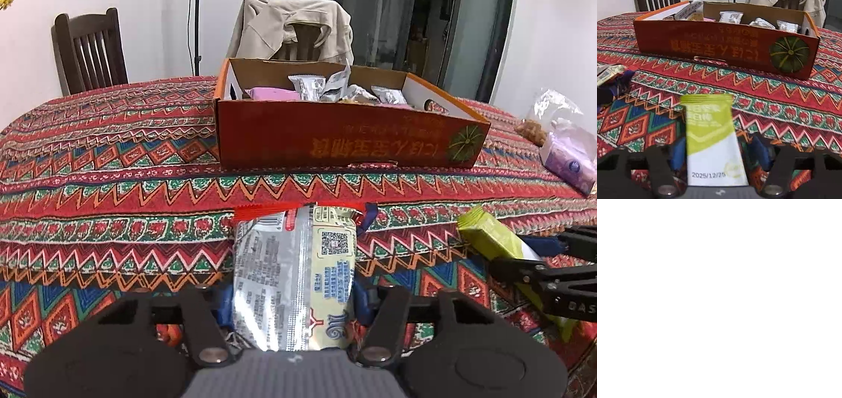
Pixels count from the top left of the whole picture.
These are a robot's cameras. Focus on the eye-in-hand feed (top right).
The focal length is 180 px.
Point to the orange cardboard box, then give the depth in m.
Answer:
(720, 49), 0.272 m

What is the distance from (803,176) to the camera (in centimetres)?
12.7

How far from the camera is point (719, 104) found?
0.531ft

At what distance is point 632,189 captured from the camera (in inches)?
2.08

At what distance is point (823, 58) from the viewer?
318 mm

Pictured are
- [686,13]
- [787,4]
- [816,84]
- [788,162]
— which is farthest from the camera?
[787,4]

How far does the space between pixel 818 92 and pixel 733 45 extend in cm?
14.1

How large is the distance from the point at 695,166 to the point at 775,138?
0.298 ft

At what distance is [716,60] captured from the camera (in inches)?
11.57

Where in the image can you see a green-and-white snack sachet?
(712,137)

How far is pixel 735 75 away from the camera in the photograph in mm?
262

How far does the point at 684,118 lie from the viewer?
19.4 cm

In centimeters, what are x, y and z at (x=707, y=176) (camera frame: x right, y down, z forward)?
(-0.8, 4.8, 10.5)

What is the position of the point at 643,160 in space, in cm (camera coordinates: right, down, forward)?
(-3.8, 3.1, 8.3)

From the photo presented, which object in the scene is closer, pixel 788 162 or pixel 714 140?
pixel 788 162

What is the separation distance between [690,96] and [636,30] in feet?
0.738

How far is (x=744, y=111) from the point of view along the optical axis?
0.201 meters

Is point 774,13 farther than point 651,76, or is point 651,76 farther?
point 774,13

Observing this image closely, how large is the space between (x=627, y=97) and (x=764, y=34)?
204 mm
